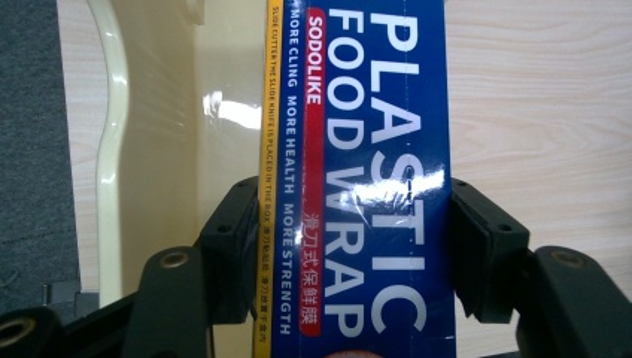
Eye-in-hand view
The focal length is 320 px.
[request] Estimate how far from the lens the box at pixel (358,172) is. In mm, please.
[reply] Around 90 mm.
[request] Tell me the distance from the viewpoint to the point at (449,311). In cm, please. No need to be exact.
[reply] Somewhere near 9 cm.
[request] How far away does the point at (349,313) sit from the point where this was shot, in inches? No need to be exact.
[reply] That's 3 in.
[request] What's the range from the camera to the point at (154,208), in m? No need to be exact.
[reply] Roughly 0.20 m from the viewpoint.
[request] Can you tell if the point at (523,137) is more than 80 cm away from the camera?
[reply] no
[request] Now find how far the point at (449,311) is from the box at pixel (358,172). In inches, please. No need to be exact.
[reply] About 2 in.
